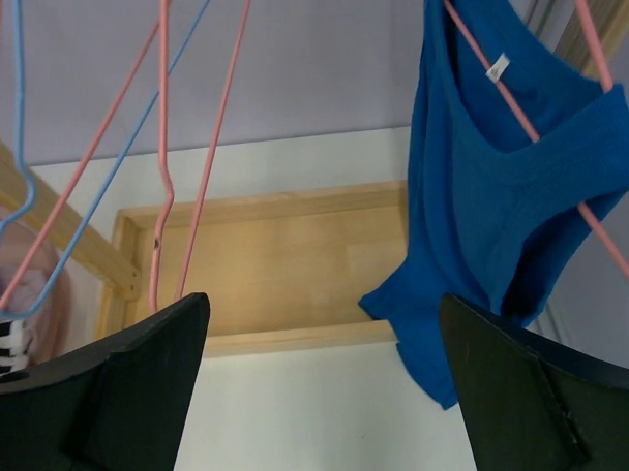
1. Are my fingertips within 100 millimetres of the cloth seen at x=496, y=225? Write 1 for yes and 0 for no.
0
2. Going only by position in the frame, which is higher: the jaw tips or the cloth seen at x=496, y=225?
the cloth seen at x=496, y=225
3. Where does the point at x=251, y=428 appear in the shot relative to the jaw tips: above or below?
below
